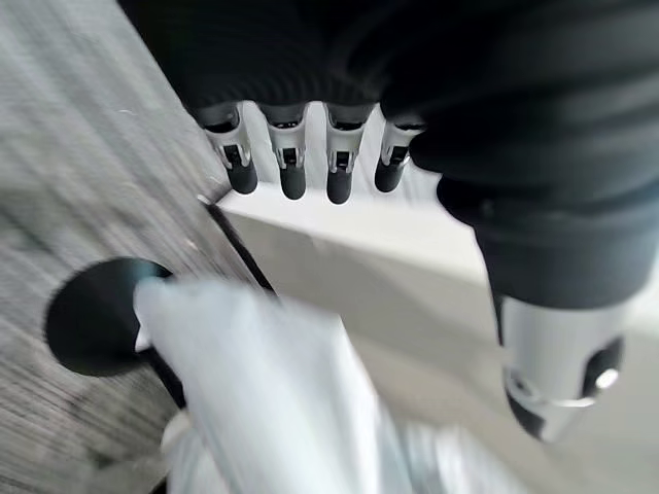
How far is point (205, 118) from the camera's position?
4.22 inches

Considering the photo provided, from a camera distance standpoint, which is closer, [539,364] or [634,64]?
[634,64]

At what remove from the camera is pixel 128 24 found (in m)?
0.541

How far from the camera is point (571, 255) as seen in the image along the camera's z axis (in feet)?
0.250

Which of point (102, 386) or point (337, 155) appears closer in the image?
point (337, 155)

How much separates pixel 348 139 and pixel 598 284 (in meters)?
0.131

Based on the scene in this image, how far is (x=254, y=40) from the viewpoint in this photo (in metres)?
0.063

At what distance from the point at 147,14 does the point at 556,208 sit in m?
0.089

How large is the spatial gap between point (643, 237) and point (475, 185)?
0.040 meters

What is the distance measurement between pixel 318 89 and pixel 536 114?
1.83 inches

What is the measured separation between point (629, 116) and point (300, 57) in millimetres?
58

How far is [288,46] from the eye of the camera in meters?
0.063

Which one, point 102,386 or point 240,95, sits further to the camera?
point 102,386

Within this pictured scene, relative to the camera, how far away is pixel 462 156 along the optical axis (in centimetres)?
6.4

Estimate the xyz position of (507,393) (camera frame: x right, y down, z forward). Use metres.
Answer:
(0.071, 0.054, 0.136)

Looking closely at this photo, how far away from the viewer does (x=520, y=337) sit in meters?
0.107

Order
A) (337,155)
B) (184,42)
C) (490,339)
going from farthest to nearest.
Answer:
(490,339) > (337,155) > (184,42)

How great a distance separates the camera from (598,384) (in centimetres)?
11.0

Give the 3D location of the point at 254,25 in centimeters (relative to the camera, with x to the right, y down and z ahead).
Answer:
(-1.5, -4.5, 6.0)

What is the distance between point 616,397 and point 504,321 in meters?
0.288

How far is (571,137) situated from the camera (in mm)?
53

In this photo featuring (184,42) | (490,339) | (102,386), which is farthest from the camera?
(102,386)

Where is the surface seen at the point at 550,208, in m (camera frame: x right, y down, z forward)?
(0.043, -0.012, 0.065)
